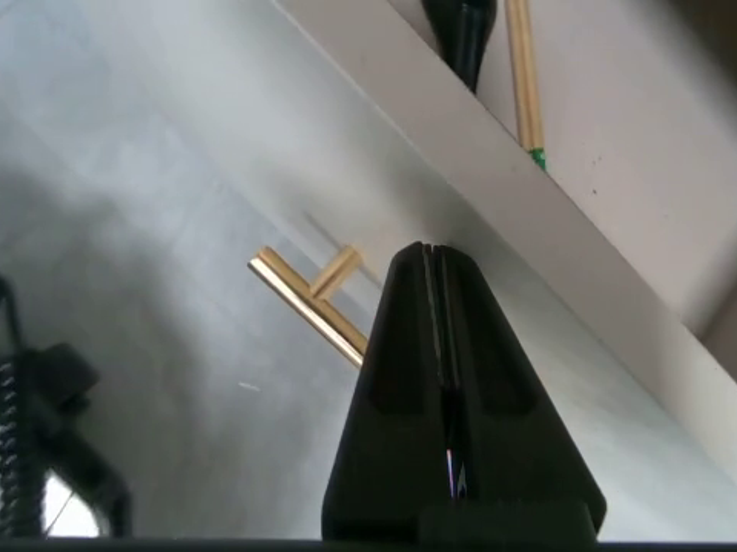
Nearer to camera: the point at column 56, row 434, or the point at column 112, row 270? Answer: the point at column 56, row 434
Answer this for the image: the point at column 28, row 413 closer to the camera than the point at column 247, row 287? Answer yes or no. Answer: yes
I want to know how far the point at column 72, row 232 is from the camera. Use m. Answer: approx. 0.63 meters
